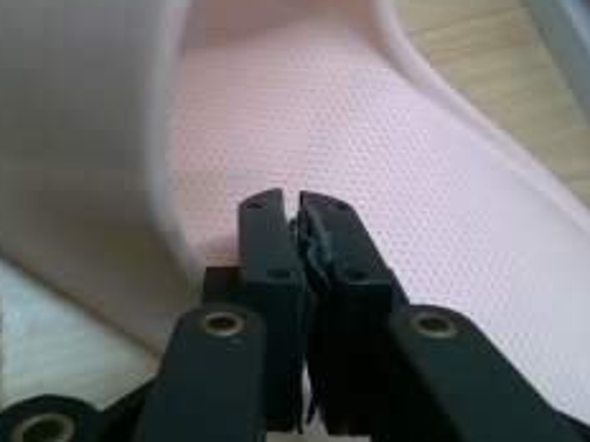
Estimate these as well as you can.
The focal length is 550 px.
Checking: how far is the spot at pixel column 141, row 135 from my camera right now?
8.9 cm
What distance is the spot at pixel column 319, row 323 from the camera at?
8.6 cm
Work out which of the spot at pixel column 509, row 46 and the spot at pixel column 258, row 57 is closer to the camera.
The spot at pixel column 258, row 57
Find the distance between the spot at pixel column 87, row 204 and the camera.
10.1 cm
